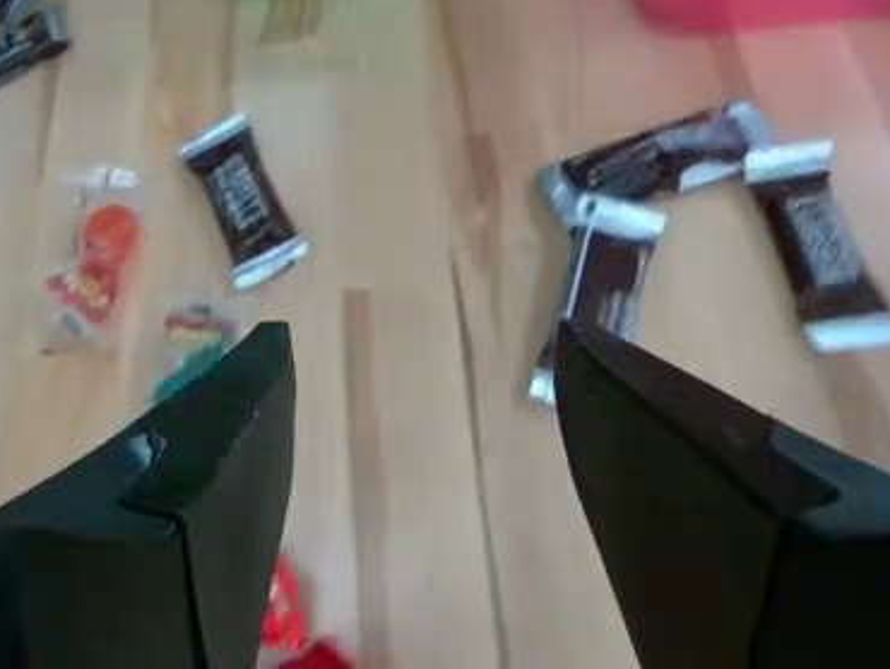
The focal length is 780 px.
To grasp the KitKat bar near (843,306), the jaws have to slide right.
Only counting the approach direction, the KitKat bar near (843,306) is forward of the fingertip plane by fifteen centimetres.
